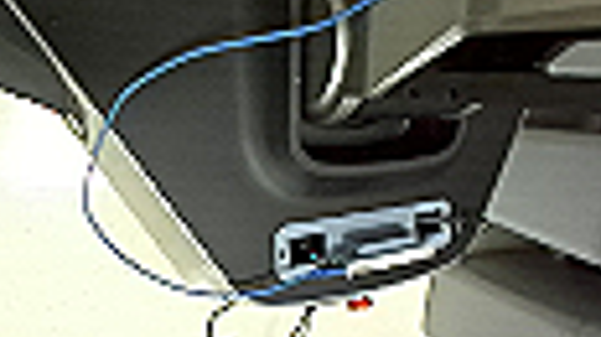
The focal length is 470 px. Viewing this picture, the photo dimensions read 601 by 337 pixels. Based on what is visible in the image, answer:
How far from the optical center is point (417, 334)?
1.099 metres

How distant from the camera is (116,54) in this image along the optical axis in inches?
14.16

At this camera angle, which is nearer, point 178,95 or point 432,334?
point 178,95

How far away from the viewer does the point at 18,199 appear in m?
0.643

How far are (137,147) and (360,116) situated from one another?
0.181 m

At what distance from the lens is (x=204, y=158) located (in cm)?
39.2

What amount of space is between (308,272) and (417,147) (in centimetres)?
18.1

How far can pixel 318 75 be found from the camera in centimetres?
37.5

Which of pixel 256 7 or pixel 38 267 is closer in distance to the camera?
pixel 256 7

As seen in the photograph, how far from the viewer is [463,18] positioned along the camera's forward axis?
0.282 m

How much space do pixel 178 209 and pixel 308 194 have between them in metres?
0.117

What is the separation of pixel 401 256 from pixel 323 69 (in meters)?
0.214

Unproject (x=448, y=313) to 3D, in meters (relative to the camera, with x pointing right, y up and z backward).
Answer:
(0.320, -0.315, -1.016)

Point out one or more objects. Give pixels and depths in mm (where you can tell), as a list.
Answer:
- blue cable (194, 54)
- dark robot body panel (220, 80): 390 mm

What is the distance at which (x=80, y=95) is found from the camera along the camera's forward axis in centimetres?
35.8

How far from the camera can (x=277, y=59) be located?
1.279 ft

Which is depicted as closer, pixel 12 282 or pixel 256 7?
pixel 256 7

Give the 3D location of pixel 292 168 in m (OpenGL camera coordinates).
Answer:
(-0.007, 0.000, -0.415)
